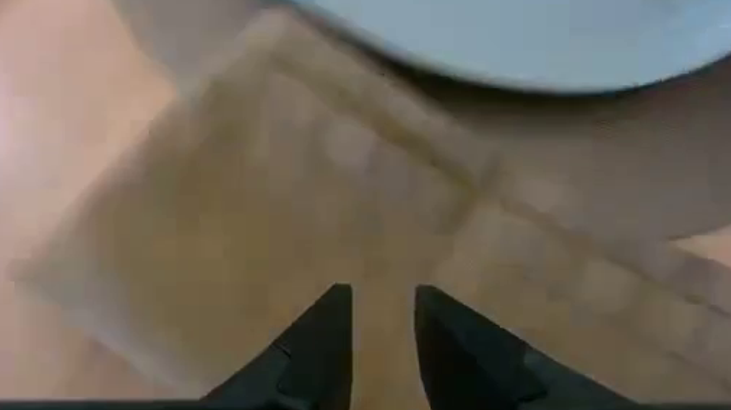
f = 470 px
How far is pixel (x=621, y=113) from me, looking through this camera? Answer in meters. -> I'd estimate 0.182 m.
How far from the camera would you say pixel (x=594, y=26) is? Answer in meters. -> Roughly 0.188 m from the viewpoint.
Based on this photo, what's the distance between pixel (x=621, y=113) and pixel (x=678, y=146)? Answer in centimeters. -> Somewhere around 2.4 cm.
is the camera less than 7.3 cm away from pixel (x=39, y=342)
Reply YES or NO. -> NO.
